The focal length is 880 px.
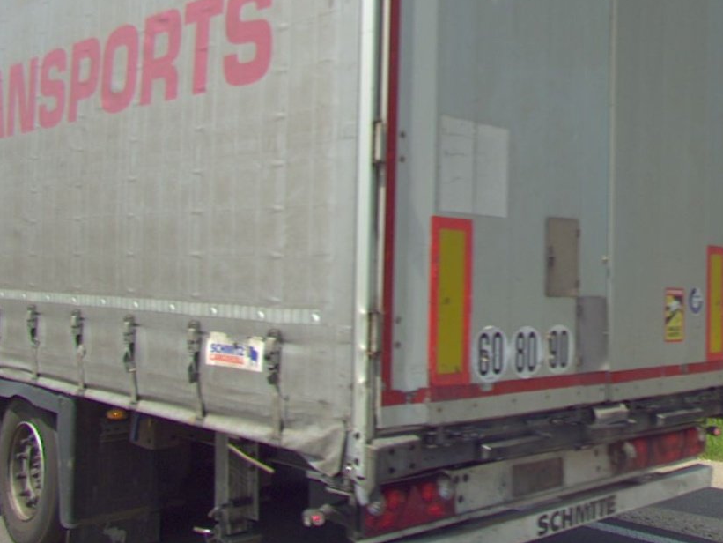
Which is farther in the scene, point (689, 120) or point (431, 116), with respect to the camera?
point (431, 116)

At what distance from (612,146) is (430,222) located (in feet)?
2.25

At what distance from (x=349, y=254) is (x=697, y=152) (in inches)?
45.2

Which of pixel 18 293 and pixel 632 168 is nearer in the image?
pixel 632 168

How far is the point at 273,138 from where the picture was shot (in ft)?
10.3

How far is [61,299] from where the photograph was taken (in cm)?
449

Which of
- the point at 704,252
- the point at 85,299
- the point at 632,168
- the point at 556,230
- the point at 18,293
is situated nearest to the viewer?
the point at 704,252

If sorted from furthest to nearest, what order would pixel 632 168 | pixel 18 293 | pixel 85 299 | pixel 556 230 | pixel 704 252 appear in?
pixel 18 293 > pixel 85 299 > pixel 556 230 > pixel 632 168 > pixel 704 252

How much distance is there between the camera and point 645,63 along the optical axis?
6.62 feet

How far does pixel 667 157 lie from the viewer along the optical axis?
6.44 feet

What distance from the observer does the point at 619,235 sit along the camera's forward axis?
207 centimetres

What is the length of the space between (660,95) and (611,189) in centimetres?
25

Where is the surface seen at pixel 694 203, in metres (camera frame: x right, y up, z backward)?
(0.75, 0.15, -1.90)

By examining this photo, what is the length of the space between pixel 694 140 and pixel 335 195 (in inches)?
47.9

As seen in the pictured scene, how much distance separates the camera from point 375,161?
283 cm

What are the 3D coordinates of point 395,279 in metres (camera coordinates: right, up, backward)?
(0.10, -0.02, -2.58)

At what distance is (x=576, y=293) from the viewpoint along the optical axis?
7.02ft

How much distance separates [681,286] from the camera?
194 centimetres

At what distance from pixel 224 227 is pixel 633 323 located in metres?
1.79

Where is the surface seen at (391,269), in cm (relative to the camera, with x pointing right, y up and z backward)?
(9, 1, -260)

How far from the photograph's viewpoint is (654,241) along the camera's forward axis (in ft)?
6.55

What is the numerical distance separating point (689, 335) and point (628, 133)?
0.50 metres

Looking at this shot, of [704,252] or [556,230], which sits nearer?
[704,252]
